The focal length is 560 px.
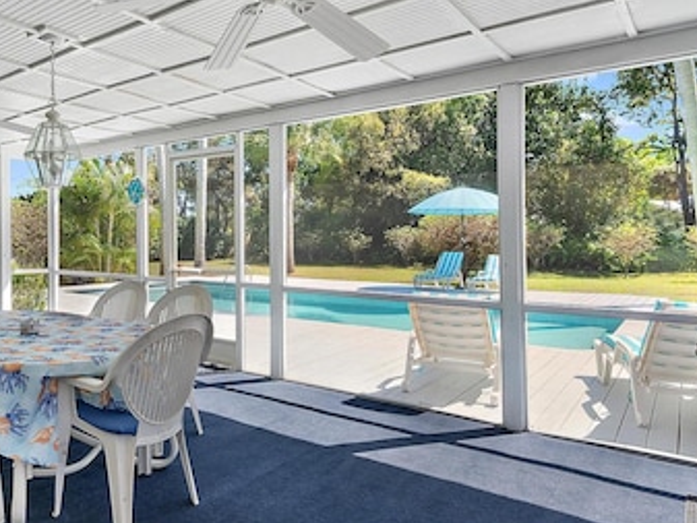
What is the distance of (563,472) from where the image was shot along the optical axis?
3660 millimetres

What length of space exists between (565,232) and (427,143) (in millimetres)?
1280

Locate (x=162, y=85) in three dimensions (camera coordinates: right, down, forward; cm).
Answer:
(-153, -144, 435)

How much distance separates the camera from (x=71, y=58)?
3574 millimetres

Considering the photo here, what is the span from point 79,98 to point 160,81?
98 centimetres

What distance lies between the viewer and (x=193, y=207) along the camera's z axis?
6.00 meters

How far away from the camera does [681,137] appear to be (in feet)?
13.9

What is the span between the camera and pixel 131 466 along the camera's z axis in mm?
2435

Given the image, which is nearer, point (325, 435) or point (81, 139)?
point (325, 435)

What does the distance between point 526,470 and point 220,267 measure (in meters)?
3.44

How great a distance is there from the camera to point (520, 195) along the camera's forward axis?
4.40 metres

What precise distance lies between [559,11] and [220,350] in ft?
13.8

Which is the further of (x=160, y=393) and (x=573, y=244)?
(x=573, y=244)

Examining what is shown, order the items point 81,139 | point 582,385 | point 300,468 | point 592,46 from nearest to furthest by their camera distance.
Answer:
1. point 300,468
2. point 592,46
3. point 582,385
4. point 81,139

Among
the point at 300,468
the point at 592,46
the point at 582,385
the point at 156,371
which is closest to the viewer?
the point at 156,371

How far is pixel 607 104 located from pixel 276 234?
9.31 ft

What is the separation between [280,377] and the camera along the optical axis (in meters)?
5.46

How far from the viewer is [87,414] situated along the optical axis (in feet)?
8.31

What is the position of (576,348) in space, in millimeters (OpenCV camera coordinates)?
(1670, 656, 4833)

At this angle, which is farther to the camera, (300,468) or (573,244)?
(573,244)

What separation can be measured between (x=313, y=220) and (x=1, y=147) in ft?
14.9

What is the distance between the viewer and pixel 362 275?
17.5 ft

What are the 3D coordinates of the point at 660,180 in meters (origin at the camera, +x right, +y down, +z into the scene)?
(2.01, -0.55, 4.28)
